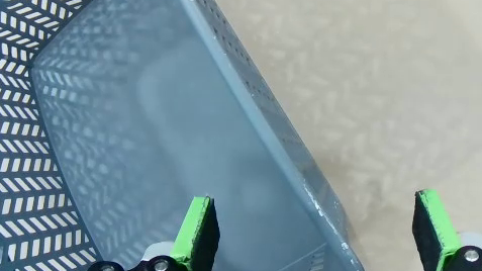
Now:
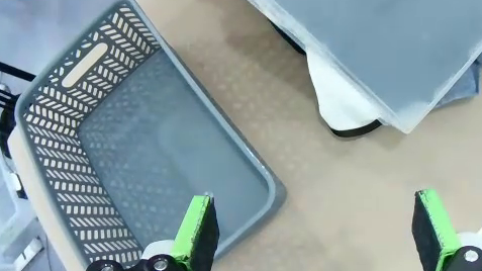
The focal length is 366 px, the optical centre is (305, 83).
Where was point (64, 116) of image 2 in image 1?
[7, 45]
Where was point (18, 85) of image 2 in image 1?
out of view
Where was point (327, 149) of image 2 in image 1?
[427, 153]
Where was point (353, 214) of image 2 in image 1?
hidden
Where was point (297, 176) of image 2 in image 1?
[369, 194]
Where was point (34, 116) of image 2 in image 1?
out of view
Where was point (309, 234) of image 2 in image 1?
out of view
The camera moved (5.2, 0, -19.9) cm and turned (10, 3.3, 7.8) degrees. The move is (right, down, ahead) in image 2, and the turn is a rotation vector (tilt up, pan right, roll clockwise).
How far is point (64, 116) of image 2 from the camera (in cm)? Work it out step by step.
Match in image 1: (7, 45)
Lens distortion: too large to triangulate
Depth: about 44.2 cm
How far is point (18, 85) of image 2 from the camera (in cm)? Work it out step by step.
Match in image 1: out of view, so can't triangulate
Depth: about 157.8 cm
